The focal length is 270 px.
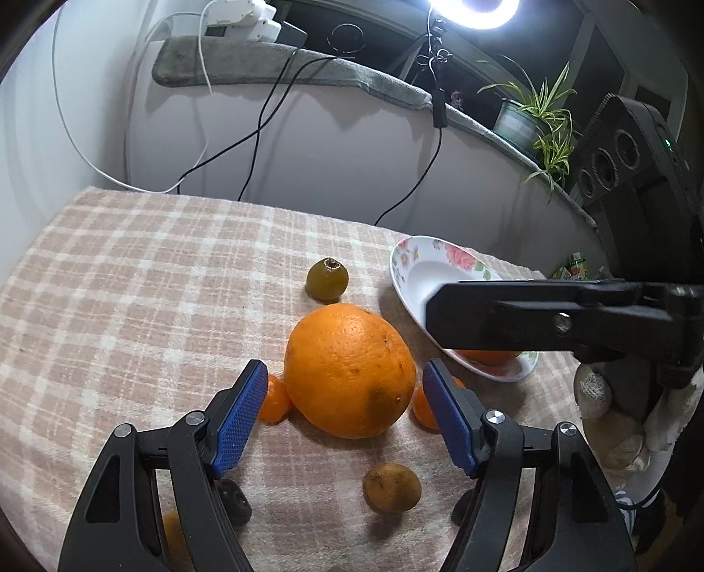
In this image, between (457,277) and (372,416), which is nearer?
(372,416)

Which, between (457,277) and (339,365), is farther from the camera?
(457,277)

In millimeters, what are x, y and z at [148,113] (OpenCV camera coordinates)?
(-307, -276, 262)

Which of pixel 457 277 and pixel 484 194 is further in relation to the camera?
pixel 484 194

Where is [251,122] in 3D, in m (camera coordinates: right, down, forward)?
(-0.142, -0.254, 0.328)

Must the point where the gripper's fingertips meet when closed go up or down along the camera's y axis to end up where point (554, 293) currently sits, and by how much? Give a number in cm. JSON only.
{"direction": "up", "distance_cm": 3.4}

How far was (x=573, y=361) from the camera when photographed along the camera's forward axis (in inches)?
11.23

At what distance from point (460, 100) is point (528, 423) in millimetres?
1249

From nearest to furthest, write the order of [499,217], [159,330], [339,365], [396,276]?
1. [339,365]
2. [159,330]
3. [396,276]
4. [499,217]

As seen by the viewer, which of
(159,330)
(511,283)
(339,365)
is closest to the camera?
(511,283)

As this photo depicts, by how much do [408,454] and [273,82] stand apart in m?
0.442

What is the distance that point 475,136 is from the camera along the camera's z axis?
38.9 centimetres

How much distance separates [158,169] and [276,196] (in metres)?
0.220

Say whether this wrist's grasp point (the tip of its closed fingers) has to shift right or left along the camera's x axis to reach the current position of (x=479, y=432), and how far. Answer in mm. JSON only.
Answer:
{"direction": "right", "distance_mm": 41}

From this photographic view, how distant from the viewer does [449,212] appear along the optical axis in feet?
1.688

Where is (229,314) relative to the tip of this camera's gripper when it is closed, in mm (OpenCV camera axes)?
(-80, -19, 41)

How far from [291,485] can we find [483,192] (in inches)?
22.76

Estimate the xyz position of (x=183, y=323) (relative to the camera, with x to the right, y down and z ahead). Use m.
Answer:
(-0.106, 0.020, 0.152)

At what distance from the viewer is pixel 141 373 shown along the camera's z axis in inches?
4.61

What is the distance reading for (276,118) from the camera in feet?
1.098

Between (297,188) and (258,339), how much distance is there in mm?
332

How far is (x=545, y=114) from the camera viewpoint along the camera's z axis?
38.0cm

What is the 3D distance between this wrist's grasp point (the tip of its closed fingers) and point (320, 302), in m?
0.087

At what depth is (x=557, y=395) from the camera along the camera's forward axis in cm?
22.0

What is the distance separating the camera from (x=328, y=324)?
0.124m

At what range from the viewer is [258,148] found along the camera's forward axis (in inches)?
14.32

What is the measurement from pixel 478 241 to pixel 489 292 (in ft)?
1.985
